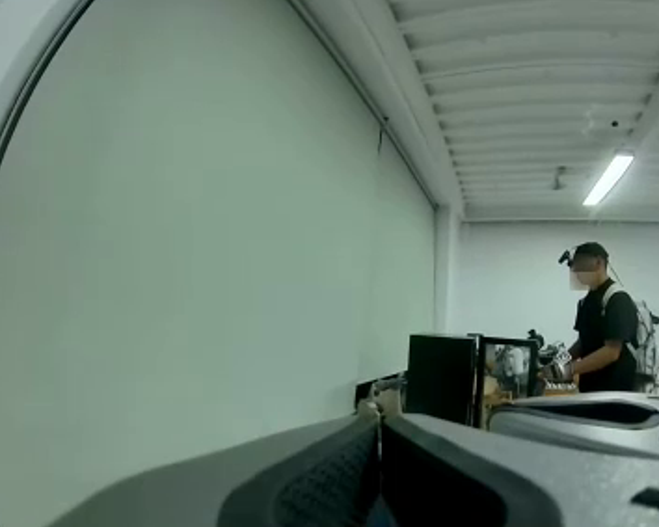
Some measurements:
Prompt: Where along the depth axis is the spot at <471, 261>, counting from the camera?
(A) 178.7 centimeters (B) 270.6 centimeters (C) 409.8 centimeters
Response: C

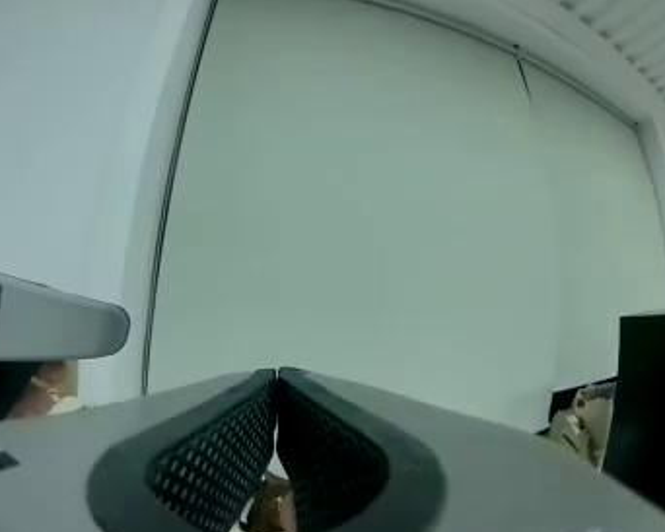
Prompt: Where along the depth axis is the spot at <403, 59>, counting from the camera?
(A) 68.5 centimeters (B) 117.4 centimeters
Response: B

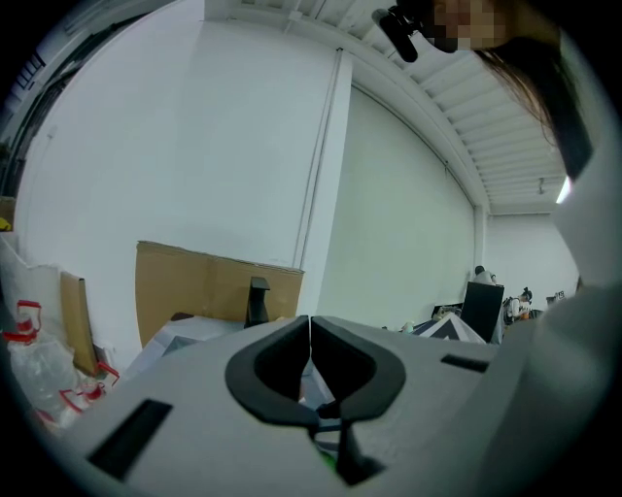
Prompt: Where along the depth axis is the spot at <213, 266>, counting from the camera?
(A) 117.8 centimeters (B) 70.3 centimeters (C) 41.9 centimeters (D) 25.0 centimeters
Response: C

